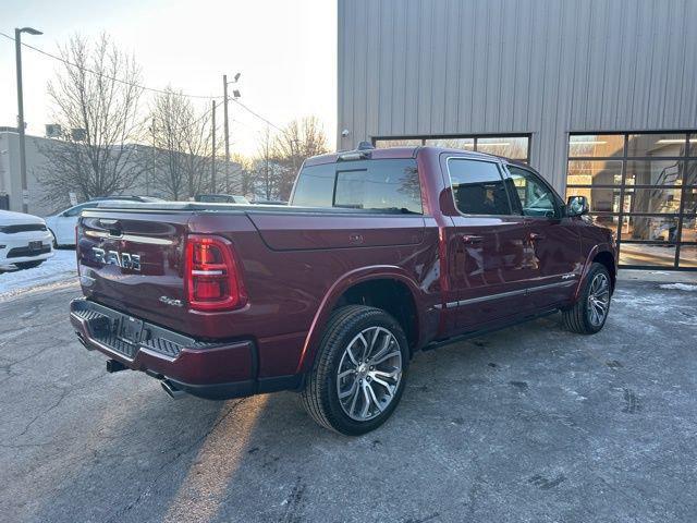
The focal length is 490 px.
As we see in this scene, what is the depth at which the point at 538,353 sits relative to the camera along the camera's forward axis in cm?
479

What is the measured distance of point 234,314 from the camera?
94.6 inches

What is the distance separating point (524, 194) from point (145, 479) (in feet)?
12.4

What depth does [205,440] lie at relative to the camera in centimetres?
305

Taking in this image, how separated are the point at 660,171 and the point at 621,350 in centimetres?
735

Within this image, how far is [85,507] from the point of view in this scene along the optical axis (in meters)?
2.40

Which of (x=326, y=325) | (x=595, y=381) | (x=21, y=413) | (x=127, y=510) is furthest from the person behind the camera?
(x=595, y=381)

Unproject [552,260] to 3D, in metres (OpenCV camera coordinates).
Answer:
(1.96, -0.01, 4.68)

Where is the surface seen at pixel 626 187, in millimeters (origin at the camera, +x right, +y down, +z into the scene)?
(6006, -1587, 10539)

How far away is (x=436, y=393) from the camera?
3.79 metres

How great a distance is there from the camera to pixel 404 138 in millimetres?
11117

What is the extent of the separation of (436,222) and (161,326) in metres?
1.95

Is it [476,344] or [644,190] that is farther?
[644,190]

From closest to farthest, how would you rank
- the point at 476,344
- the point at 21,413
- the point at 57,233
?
1. the point at 21,413
2. the point at 476,344
3. the point at 57,233

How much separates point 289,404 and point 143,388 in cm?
125

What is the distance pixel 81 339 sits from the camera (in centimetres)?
324

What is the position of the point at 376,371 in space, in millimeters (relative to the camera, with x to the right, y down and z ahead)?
(183, 720, 3213)

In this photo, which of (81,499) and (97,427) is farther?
(97,427)

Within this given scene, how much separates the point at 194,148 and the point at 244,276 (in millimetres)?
23676

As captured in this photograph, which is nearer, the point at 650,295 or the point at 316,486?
the point at 316,486

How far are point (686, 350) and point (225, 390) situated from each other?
4.71m

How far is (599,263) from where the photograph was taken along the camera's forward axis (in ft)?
18.2

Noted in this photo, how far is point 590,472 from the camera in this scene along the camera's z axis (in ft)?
8.89
